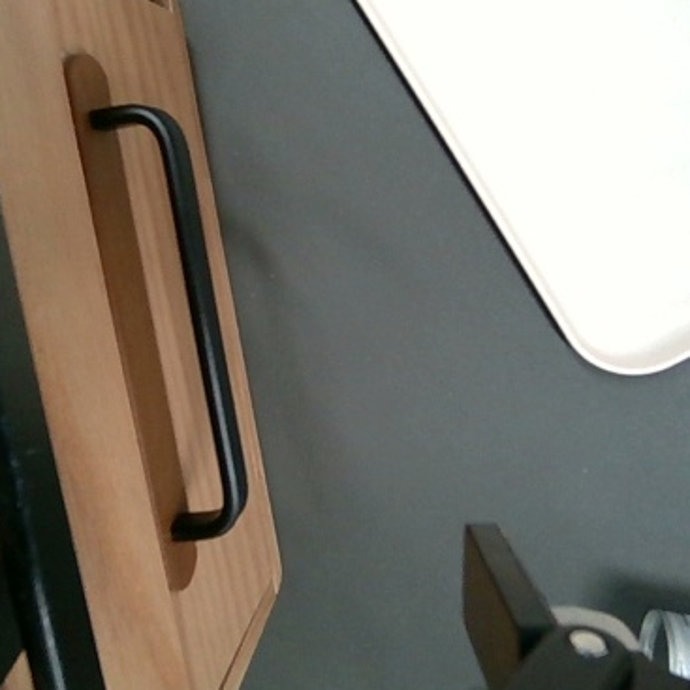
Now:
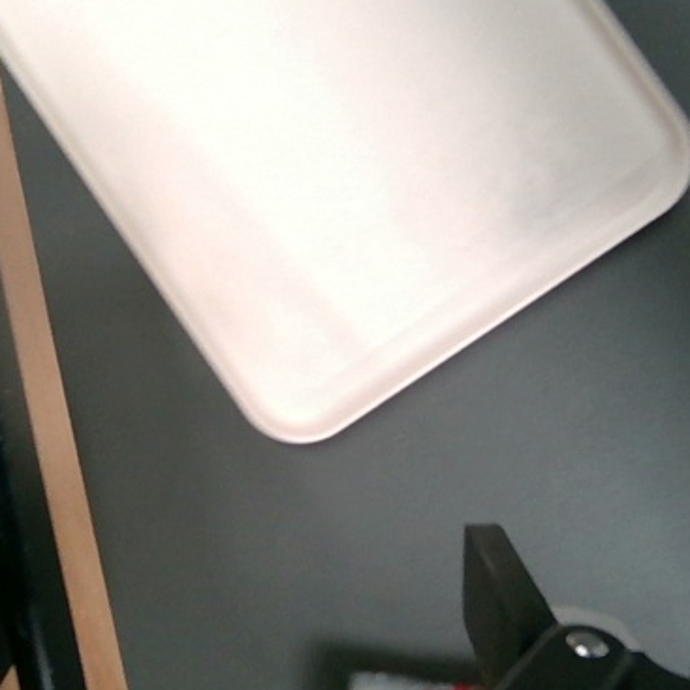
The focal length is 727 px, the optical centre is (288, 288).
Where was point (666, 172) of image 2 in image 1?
out of view
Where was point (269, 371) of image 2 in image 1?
[596, 296]
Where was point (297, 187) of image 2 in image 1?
[653, 93]
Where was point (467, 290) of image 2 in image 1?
out of view
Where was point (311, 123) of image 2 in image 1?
[679, 19]
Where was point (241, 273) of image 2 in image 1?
[575, 188]
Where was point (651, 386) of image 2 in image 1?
out of view
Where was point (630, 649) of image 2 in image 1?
on the gripper
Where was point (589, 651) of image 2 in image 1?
on the gripper
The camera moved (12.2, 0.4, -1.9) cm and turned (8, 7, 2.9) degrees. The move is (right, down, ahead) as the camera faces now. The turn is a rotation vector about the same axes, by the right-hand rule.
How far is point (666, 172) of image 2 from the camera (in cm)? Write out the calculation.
In image 1: out of view, so can't triangulate
Depth by eye: about 37.2 cm
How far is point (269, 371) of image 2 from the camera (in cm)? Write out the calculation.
In image 1: (596, 296)
Lens distortion: small
Corrected for the turn = (596, 296) rotated by (-8, -7, -2.9) degrees = (501, 383)
Shift in x = 501 - 269 = 232 px
Pixels from centre = 501 - 288 = 213 px
Depth = (focal length * move right - pixels from centre * move ahead) / shift = (727 * 12.2 - 213 * (-1.9)) / 232 = (8869.4 - (-404.7)) / 232 = 9274.1 / 232 = 40.0 cm
